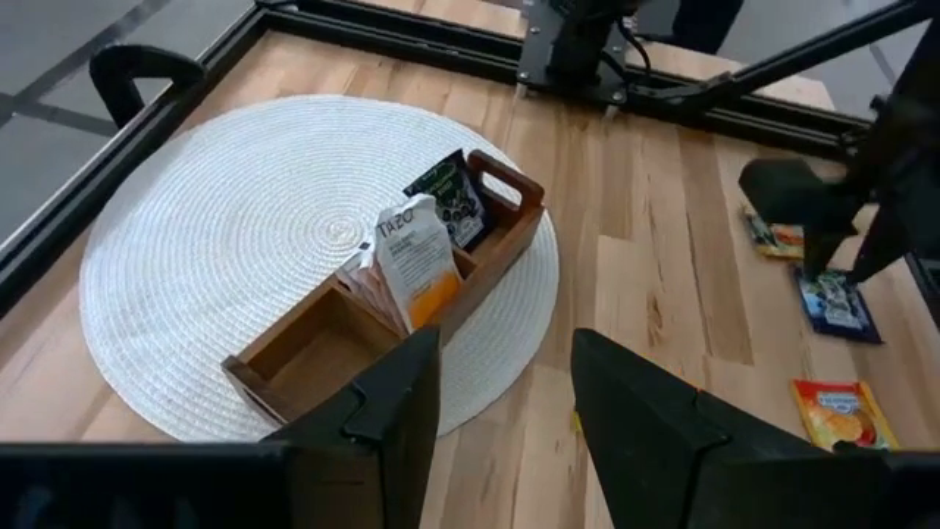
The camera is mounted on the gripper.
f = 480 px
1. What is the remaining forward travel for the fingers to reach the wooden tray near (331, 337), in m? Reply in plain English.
The remaining forward travel before the fingers are even with the wooden tray near (331, 337) is 0.204 metres.
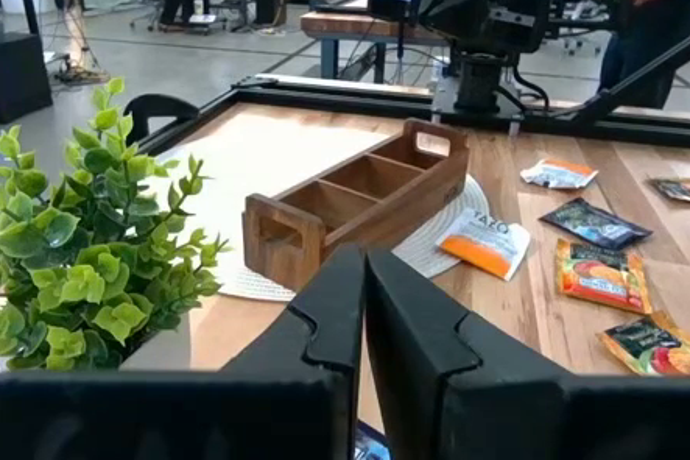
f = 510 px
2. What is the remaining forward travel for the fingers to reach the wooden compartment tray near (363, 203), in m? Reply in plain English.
The remaining forward travel before the fingers are even with the wooden compartment tray near (363, 203) is 0.282 metres.
